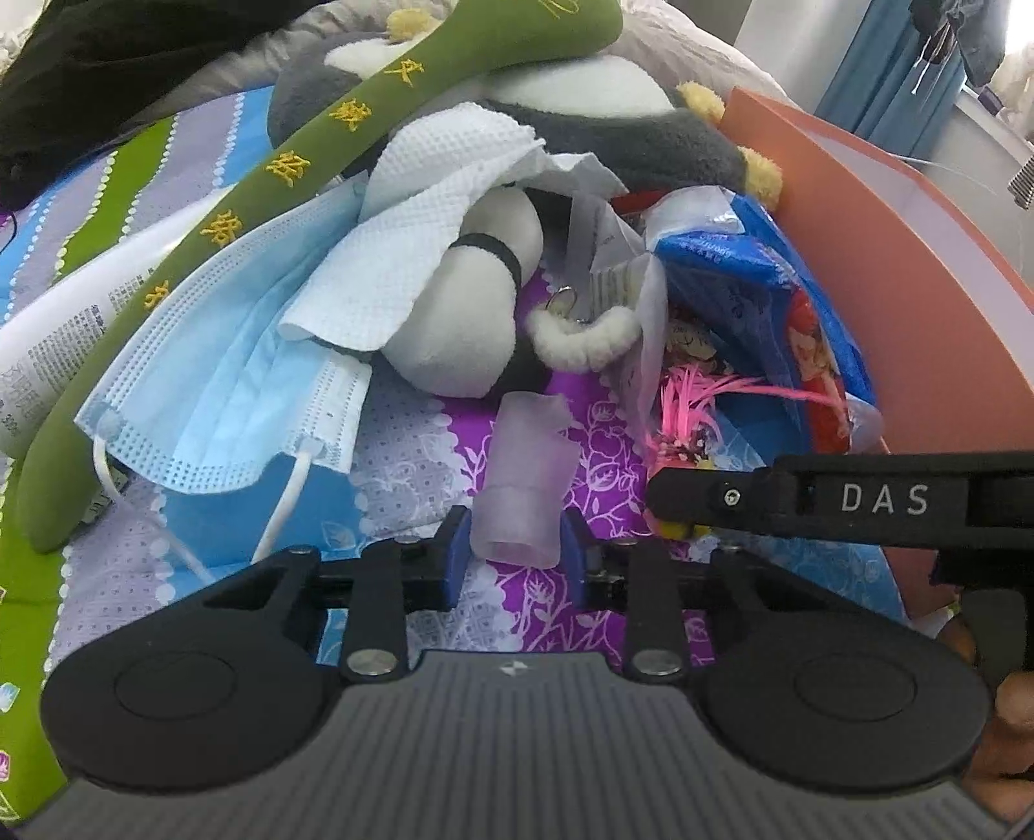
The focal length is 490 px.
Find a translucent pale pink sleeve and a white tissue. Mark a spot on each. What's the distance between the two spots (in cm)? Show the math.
Translucent pale pink sleeve: at (523, 478), depth ~ 15.9 cm
White tissue: at (413, 258), depth ~ 16.5 cm
Gap across the image ~ 8.6 cm
Depth gap = 16.5 - 15.9 = 0.6 cm
Total distance = sqrt(gap across the image**2 + depth gap**2) = sqrt(8.6**2 + 0.6**2) = 8.6 cm
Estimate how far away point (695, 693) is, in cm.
5.4
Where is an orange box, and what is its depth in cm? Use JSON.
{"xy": [905, 271], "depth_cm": 17.5}
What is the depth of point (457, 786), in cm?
3.9
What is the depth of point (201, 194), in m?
0.241
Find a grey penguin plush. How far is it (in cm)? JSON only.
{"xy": [613, 110], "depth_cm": 22.2}
